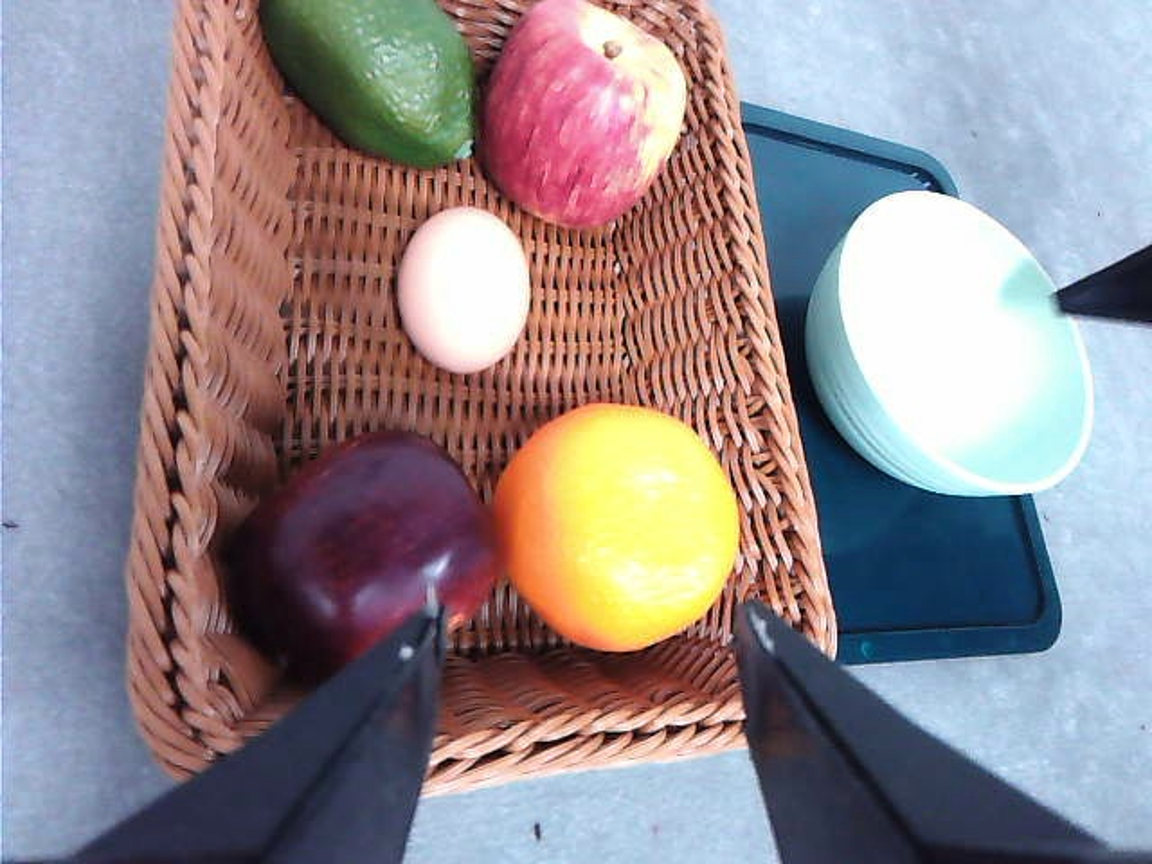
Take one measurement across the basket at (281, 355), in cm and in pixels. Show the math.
Physical span ≈ 19.9 cm
Opposite edges: (144, 396), (789, 396)
Apparent span = 789 - 144 = 645 px
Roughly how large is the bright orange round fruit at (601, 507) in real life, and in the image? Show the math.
Physical span ≈ 7.4 cm
Opposite edges: (533, 435), (701, 613)
Apparent span = sqrt((701 - 533)^2 + (613 - 435)^2) = 245 px
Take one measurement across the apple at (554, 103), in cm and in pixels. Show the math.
Physical span ≈ 6.8 cm
Opposite edges: (491, 72), (665, 159)
Apparent span = sqrt((665 - 491)^2 + (159 - 72)^2) = 195 px
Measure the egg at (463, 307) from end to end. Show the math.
Physical span ≈ 5.6 cm
Opposite edges: (463, 207), (463, 373)
Apparent span = 373 - 207 = 166 px
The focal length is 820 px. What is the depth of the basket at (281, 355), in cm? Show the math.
Distance from the camera = focal length * physical span / apparent span = 820 * 19.9 / 645 = 25.3 cm
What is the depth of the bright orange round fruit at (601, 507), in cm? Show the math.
Distance from the camera = focal length * physical span / apparent span = 820 * 7.4 / 245 = 24.8 cm
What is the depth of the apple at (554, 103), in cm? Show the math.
Distance from the camera = focal length * physical span / apparent span = 820 * 6.8 / 195 = 28.6 cm
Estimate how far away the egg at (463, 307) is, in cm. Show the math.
Distance from the camera = focal length * physical span / apparent span = 820 * 5.6 / 166 = 27.7 cm
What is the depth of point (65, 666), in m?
0.228
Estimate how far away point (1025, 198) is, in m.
0.508
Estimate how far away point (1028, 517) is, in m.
0.410
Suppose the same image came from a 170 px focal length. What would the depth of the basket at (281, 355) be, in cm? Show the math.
Distance from the camera = focal length * physical span / apparent span = 170 * 19.9 / 645 = 5.2 cm
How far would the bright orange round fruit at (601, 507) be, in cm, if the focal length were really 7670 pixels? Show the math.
Distance from the camera = focal length * physical span / apparent span = 7670 * 7.4 / 245 = 231.7 cm
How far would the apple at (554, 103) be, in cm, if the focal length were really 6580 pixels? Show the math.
Distance from the camera = focal length * physical span / apparent span = 6580 * 6.8 / 195 = 229.5 cm
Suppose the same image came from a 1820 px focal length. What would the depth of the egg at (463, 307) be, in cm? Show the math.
Distance from the camera = focal length * physical span / apparent span = 1820 * 5.6 / 166 = 61.4 cm
